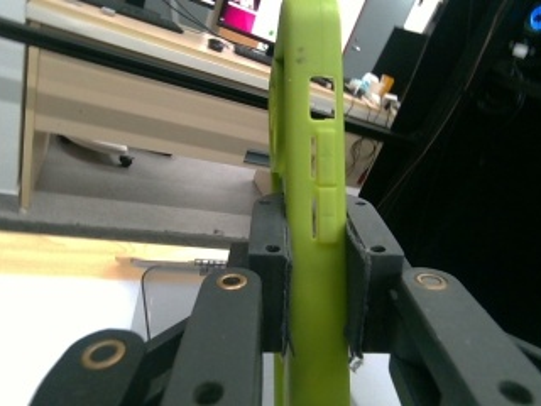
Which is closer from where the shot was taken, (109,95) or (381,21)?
(109,95)

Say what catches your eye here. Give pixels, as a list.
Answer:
- green phone case (311, 170)

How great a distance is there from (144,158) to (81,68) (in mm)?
922

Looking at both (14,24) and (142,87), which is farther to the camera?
(142,87)

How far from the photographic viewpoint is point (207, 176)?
7.113 feet

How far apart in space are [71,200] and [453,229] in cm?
161.1

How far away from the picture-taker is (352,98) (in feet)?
5.462

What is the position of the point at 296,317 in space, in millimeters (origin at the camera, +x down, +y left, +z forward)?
(28, -7, 91)

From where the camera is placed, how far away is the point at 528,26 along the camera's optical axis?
4.043ft

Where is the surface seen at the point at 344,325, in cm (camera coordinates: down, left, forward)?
(3.0, -1.8, 9.1)

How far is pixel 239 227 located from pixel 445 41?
116.2 cm

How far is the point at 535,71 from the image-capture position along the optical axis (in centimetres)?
124.3

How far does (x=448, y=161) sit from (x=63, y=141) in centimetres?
187.5

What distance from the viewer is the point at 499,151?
1389 millimetres

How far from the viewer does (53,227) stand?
1.350 m

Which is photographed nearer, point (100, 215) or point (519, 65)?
point (519, 65)

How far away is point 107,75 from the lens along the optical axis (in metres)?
1.237

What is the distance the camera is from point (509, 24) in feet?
4.013
